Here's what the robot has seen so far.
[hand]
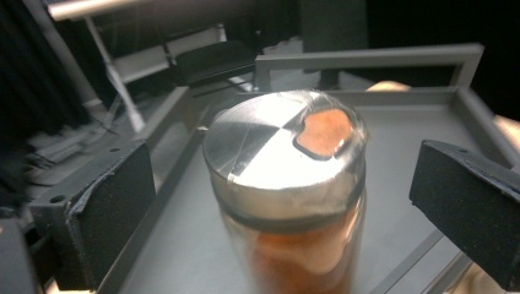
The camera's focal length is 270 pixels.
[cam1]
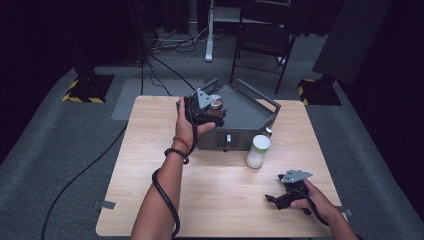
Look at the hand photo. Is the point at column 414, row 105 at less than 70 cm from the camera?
Yes.

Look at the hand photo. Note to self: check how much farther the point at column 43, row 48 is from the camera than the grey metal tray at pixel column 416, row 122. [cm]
142.0 cm.

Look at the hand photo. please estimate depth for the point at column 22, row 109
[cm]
170.2 cm.

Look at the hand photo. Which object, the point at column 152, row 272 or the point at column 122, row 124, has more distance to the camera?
The point at column 122, row 124.

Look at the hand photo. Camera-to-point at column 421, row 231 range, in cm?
20.7 cm.

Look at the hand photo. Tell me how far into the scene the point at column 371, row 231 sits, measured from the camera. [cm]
21.2 cm.

